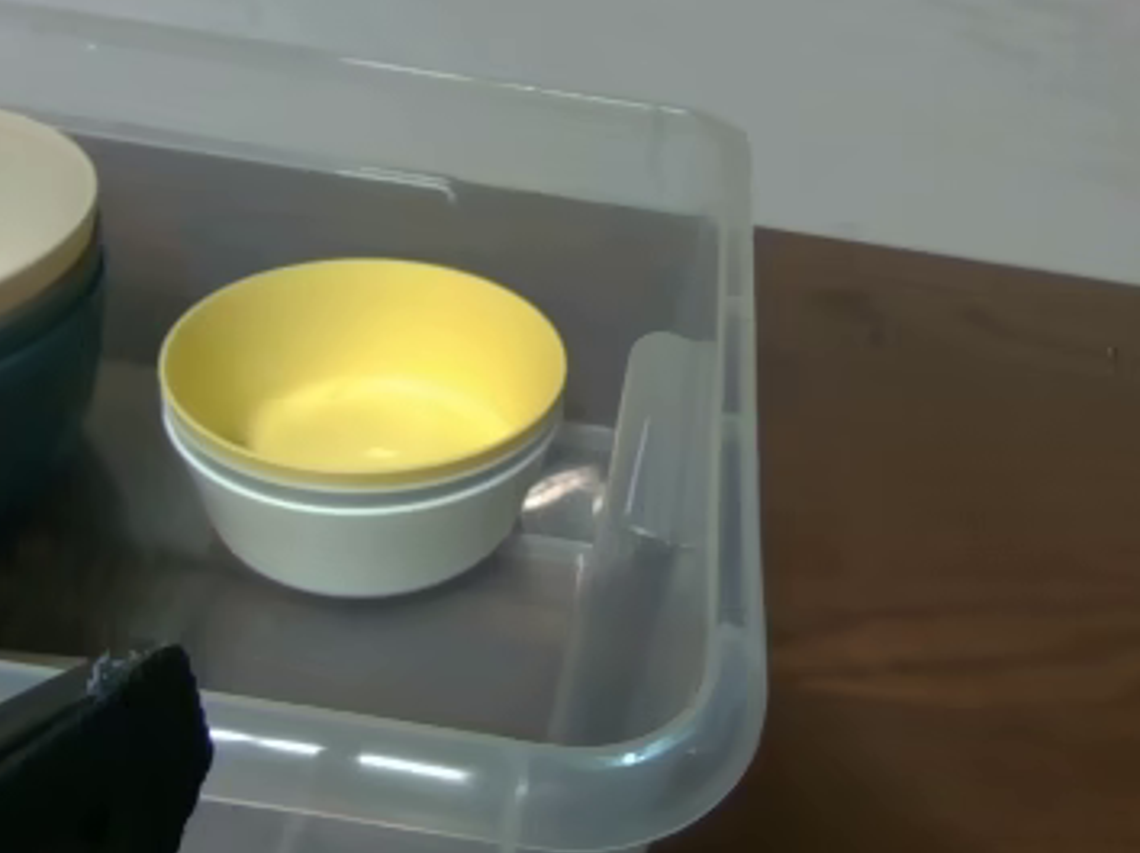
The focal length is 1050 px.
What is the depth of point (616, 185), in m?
0.357
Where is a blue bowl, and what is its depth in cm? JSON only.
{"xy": [27, 394], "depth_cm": 28.5}
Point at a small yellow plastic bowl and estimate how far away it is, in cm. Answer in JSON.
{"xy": [362, 374], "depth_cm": 35.5}
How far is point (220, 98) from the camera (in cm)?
34.9
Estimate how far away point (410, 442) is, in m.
0.349
